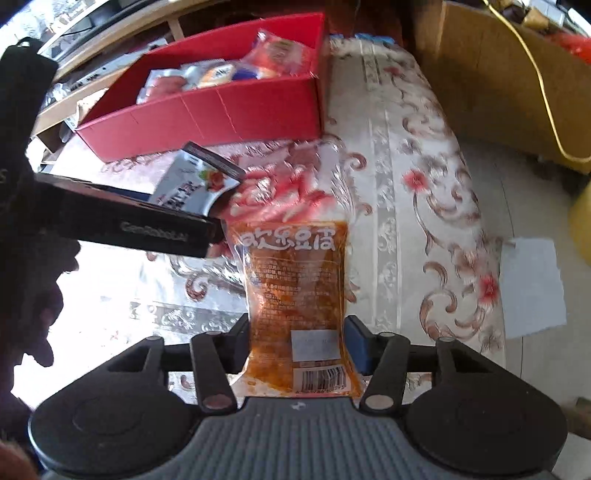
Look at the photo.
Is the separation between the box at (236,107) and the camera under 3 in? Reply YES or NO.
NO
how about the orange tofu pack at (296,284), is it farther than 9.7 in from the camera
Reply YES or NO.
NO
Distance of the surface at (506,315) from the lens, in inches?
roughly 14.5 in
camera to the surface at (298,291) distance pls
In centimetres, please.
roughly 13.0 cm
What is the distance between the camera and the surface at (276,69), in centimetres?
roughly 20.3 cm
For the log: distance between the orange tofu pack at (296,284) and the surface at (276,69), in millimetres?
roughly 194 mm
